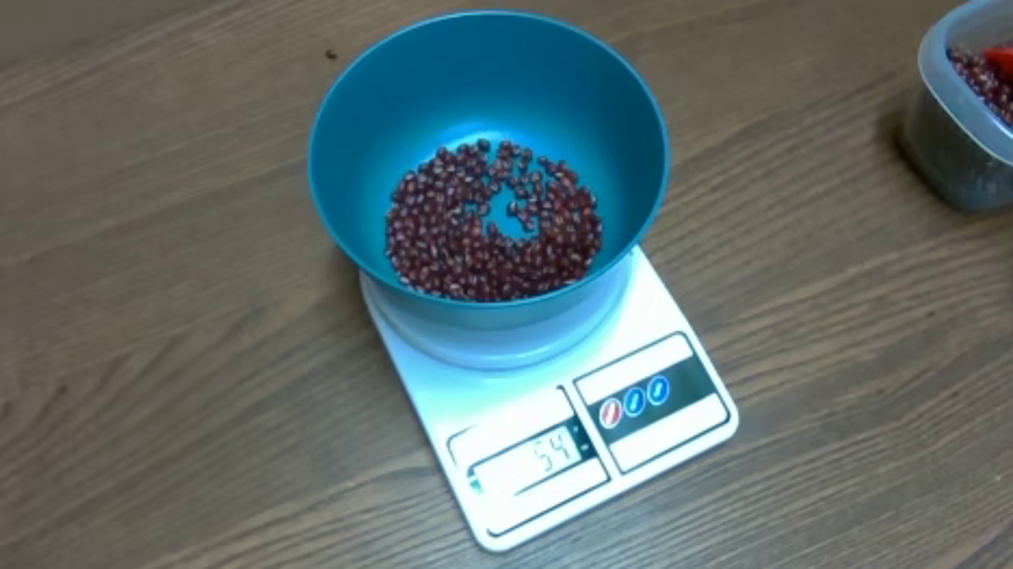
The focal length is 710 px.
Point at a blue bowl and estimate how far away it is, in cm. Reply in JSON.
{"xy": [498, 76], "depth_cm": 37.9}
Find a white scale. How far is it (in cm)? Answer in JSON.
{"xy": [570, 403], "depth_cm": 36.6}
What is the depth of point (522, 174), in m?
0.389
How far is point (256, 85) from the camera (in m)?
0.471
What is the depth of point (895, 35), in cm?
49.1
